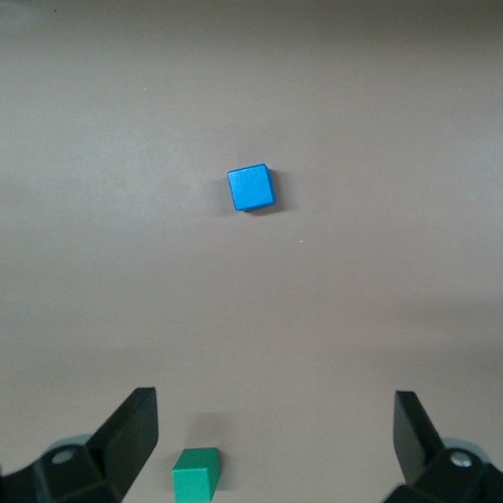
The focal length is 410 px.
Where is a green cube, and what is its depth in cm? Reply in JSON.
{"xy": [197, 474], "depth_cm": 55.2}
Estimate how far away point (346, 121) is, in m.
0.542
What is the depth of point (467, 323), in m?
0.566
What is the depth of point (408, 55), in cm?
53.3
